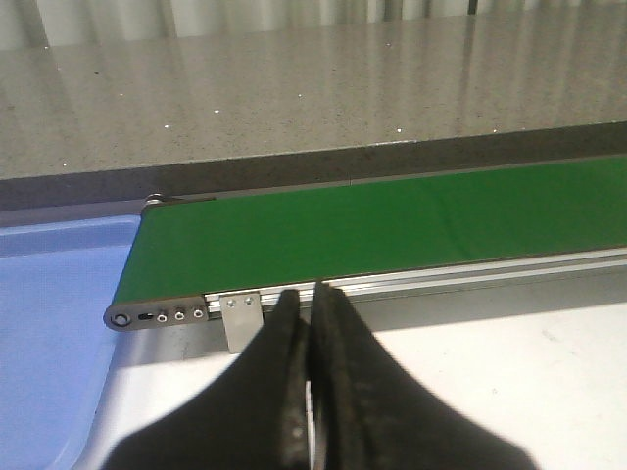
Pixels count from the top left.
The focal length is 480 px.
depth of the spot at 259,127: 615 mm.
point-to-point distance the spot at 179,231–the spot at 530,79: 548 mm.
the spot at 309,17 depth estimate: 1101 mm.
